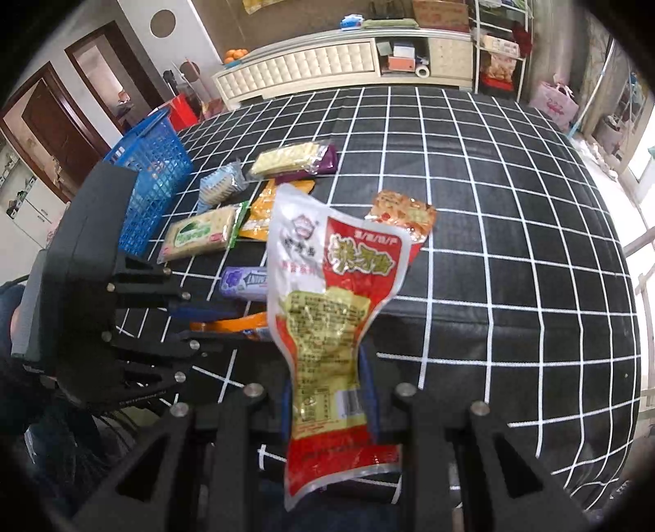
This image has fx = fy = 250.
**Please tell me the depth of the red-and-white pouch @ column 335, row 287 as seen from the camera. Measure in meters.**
about 0.111 metres

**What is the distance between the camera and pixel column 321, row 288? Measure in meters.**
about 0.108 metres

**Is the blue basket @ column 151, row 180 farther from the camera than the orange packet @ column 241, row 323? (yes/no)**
yes

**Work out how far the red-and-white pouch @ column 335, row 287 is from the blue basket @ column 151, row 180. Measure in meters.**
about 0.355 metres

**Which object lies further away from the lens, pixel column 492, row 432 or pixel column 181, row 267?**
pixel column 181, row 267

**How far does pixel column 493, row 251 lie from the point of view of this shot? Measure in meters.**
about 0.186 metres

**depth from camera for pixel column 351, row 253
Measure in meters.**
about 0.115 metres

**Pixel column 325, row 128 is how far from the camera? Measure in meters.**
about 0.327 metres

